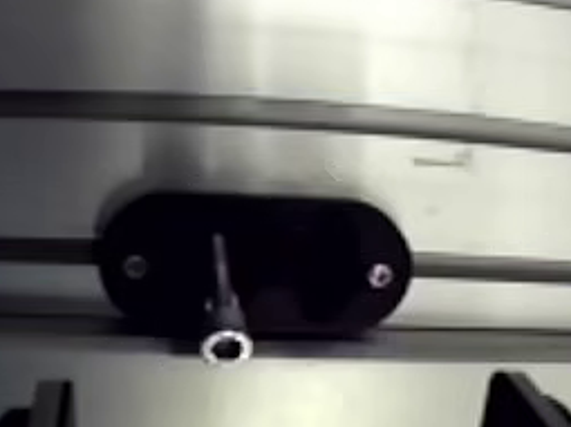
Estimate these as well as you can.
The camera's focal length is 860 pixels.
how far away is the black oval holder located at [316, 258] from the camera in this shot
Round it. 0.28 m.
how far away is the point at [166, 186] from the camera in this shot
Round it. 0.28 m.
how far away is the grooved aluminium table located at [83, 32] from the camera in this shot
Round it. 0.25 m.
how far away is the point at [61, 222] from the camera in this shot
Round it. 0.27 m.
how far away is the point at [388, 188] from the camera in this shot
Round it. 0.29 m.
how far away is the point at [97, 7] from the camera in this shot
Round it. 0.25 m.
